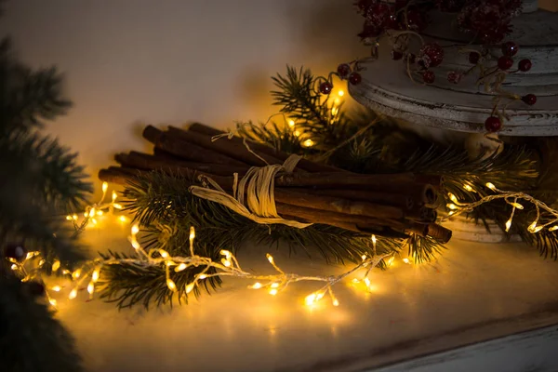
Please report the distance between the lens and the raffia string tie.
A. 71.9 centimetres B. 43.6 centimetres C. 26.4 centimetres D. 16.0 centimetres

A.

Can you tell how far the berry cluster at <343, 75> is from the camera?
A. 275.7 centimetres B. 149.2 centimetres C. 43.7 centimetres D. 80.7 centimetres

D.

Camera-to-bundle of cinnamon sticks range?
A. 20.5 centimetres B. 72.9 centimetres C. 38.7 centimetres

B.

Estimate, in the real 3D scene, the distance from the raffia string tie at <253, 193> to the berry cluster at <343, 75>.
A. 8.0 centimetres B. 14.6 centimetres

B.

From where the camera stands, is the spot at pixel <479, 266> or the spot at pixel <352, 133> closer?
A. the spot at pixel <479, 266> B. the spot at pixel <352, 133>

A.

What depth does the camera see the spot at pixel <415, 99> at?
A. 41.7 centimetres B. 134.3 centimetres C. 74.9 centimetres

C.

Which is farther away in this picture, the cinnamon stick at <264, 149> or the spot at pixel <550, 303>?
A. the cinnamon stick at <264, 149> B. the spot at pixel <550, 303>

A.

